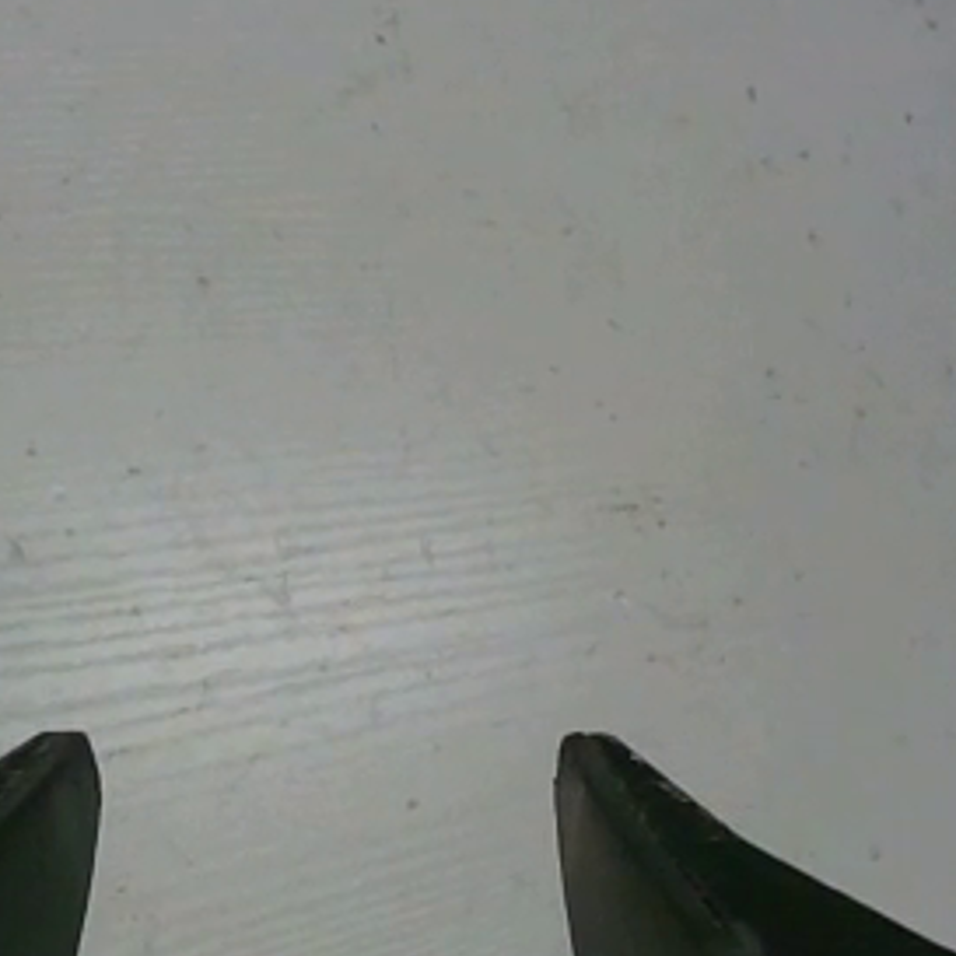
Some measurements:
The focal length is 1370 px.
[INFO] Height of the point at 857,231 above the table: 0 centimetres
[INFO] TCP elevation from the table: 10 centimetres
